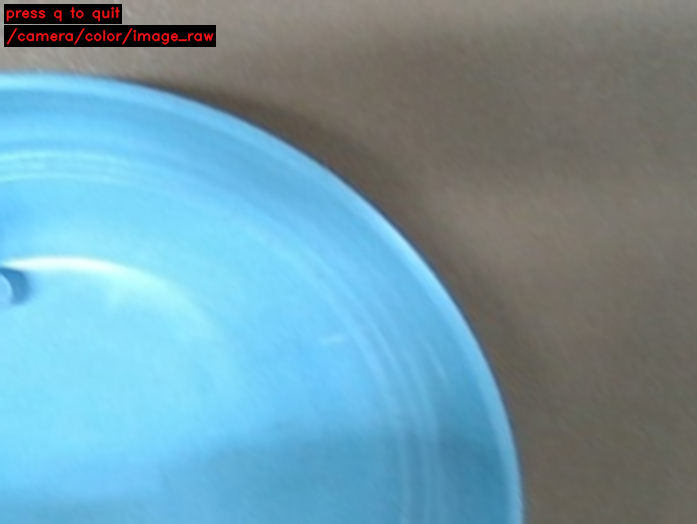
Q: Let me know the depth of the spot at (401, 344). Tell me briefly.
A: About 0.191 m from the camera.
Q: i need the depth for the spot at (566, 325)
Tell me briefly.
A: 0.208 m, roughly.
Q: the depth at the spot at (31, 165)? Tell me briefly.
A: About 0.182 m from the camera.
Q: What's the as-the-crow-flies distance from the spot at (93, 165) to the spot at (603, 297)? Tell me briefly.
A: roughly 0.114 m
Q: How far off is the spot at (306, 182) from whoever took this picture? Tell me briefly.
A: Roughly 0.171 m from the viewpoint.
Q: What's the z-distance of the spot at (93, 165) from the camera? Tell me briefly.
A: Roughly 0.183 m from the viewpoint.
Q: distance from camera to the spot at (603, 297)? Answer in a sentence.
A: The camera is 0.208 m from the spot at (603, 297).
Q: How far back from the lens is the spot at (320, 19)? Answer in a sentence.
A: It's roughly 0.190 m from the lens.
